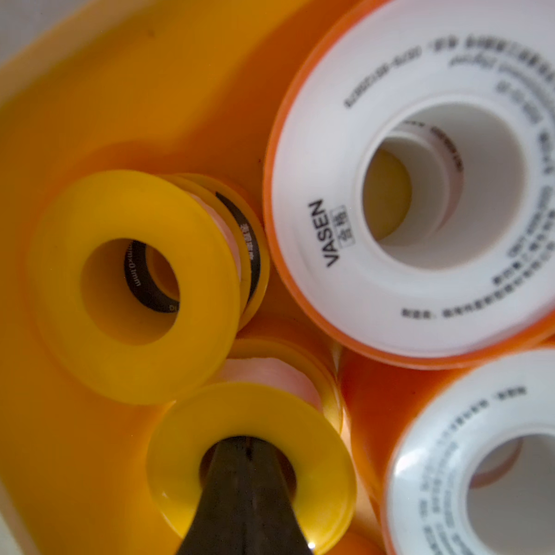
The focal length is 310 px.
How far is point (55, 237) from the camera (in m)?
0.07
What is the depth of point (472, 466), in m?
0.07
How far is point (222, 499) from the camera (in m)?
0.07
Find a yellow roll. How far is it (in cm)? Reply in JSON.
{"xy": [142, 355], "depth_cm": 8.0}
